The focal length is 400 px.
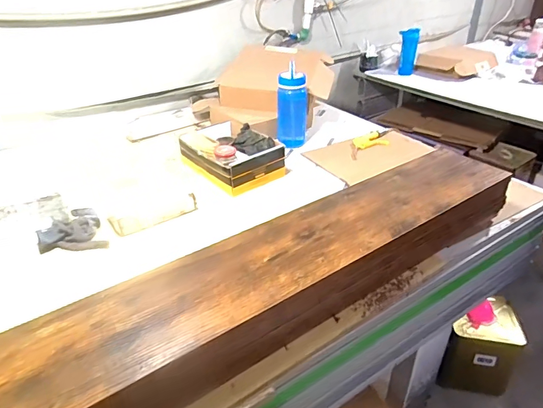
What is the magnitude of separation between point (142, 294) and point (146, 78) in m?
1.386

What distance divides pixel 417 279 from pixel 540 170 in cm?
186.8

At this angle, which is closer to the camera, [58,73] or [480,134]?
[58,73]

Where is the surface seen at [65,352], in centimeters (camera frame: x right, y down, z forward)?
(-28.9, 20.8, 55.6)

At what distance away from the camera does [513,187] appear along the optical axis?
1.130 m

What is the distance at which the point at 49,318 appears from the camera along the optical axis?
62.4cm

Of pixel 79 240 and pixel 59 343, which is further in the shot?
pixel 79 240

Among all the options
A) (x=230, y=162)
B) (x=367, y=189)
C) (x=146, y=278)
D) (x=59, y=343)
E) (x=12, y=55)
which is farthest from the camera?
(x=12, y=55)

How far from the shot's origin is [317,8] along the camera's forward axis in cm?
211.7

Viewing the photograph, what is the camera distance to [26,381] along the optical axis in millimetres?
519

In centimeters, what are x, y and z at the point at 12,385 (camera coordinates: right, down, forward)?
(-33.8, 23.6, 51.6)

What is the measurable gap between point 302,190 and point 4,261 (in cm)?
81.4

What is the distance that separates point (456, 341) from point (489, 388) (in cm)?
23.8

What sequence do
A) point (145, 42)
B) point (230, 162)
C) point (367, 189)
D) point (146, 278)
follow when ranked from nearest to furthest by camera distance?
point (146, 278) < point (367, 189) < point (230, 162) < point (145, 42)

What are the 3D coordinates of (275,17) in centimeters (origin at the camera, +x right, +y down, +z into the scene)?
(2.1, -95.9, 205.0)

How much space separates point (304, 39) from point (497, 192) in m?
1.513

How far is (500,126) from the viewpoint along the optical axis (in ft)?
7.371

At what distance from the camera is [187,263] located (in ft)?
2.396

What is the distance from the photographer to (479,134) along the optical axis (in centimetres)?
224.4

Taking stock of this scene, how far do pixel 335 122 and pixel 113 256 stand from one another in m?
1.125

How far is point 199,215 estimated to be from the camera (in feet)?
3.539

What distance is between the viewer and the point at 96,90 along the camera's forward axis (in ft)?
5.530
